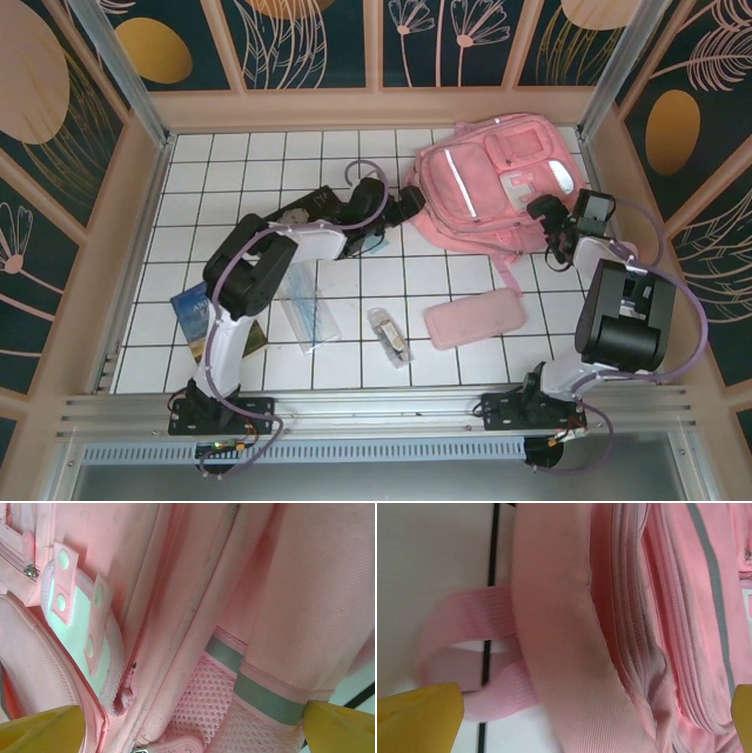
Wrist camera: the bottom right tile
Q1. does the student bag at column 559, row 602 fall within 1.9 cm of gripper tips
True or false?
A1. False

